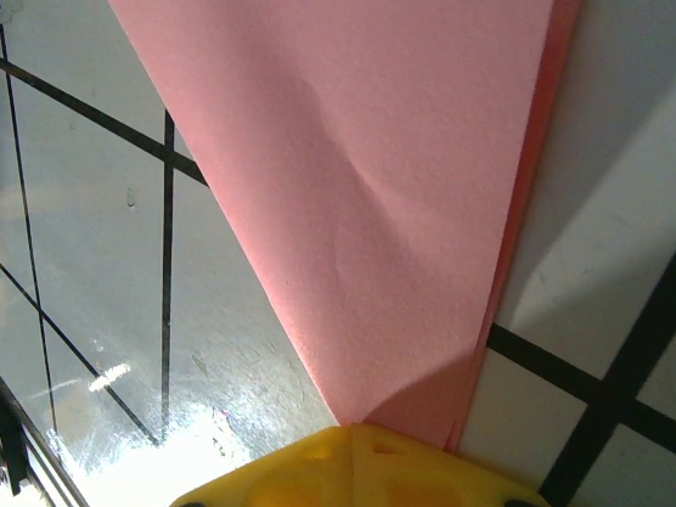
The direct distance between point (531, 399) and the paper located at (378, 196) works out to 4 cm.
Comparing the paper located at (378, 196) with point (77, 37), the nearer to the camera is the paper located at (378, 196).
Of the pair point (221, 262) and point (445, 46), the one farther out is point (221, 262).
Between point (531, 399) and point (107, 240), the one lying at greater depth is point (107, 240).
